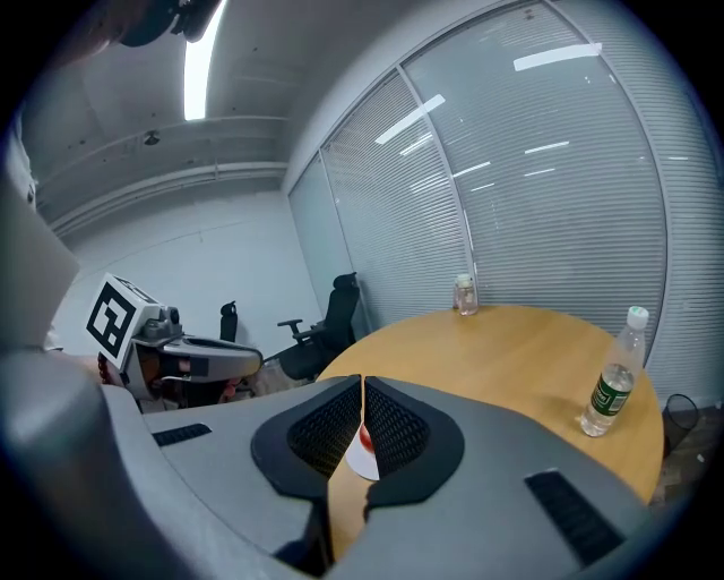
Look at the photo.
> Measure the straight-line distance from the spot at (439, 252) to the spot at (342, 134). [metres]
Straight line: 1.327 metres.
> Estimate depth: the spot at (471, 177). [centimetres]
It's about 69.2 centimetres away.
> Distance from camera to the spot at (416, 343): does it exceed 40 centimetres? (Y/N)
Y
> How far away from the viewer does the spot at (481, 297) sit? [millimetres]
Approximately 837 millimetres.
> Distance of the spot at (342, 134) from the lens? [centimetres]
118.8 centimetres or so.
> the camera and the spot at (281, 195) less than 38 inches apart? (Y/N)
N
